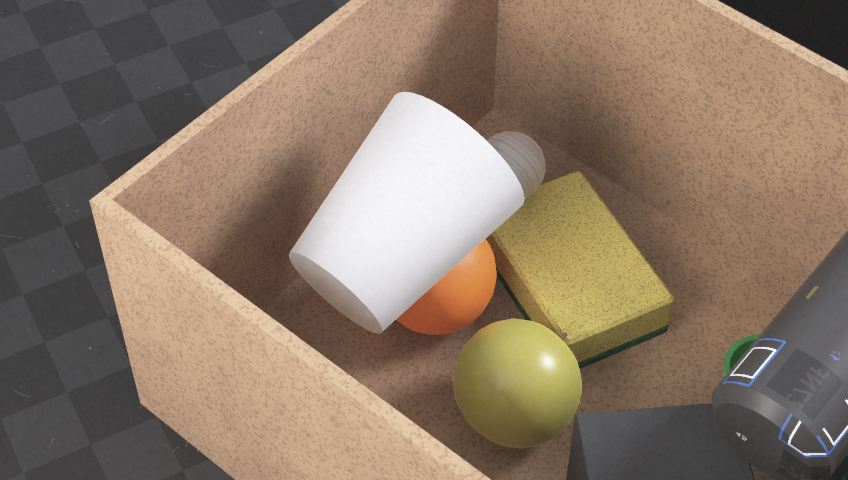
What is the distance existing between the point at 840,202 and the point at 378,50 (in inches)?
10.07

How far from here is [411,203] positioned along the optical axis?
2.535ft

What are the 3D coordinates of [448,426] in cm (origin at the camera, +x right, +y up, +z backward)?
(1.3, -10.0, -85.2)

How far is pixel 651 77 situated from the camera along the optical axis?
87.7 cm

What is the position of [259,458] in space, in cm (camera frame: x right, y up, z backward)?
(-8.1, -10.8, -79.0)

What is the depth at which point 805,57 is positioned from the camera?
0.791 m

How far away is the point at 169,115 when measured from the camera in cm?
99.8

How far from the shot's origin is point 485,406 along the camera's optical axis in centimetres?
80.4

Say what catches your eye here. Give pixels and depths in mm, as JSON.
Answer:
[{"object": "cup", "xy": [404, 212], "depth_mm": 772}]

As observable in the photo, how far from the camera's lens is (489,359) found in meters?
0.803

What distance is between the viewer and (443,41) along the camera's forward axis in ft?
2.957

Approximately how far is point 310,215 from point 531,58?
0.166 meters

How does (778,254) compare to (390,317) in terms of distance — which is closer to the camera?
(390,317)

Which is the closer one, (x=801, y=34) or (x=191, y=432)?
(x=191, y=432)

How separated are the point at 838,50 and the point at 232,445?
2.962 ft

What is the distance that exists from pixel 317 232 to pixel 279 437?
10.2cm

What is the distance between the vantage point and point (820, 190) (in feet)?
2.757

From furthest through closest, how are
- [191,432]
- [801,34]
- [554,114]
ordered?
[801,34]
[554,114]
[191,432]
